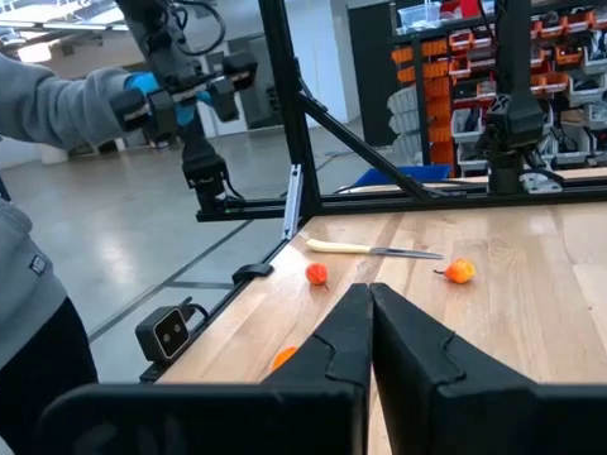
### Report the depth value at the spot at pixel (x=410, y=192). Answer in mm.
about 724 mm

### Which of the two, the spot at pixel (x=382, y=353) or the spot at pixel (x=546, y=96), is further from the camera?
the spot at pixel (x=546, y=96)

### Of the spot at pixel (x=387, y=196) and the spot at pixel (x=600, y=195), which one is farther from the camera?
the spot at pixel (x=387, y=196)

### How far does the camera sit from the spot at pixel (x=583, y=96)? Answer in mm.
about 1881 mm

### how far is the spot at pixel (x=387, y=196) from the spot at pixel (x=600, y=195) in real life
Answer in mm.
about 348 mm

### is the spot at pixel (x=562, y=47) further away than 5000 mm from cam
(Y/N)
N

### Please give distance of the spot at pixel (x=583, y=96) from the spot at pixel (x=382, y=353). Answer in mm.
about 2336 mm

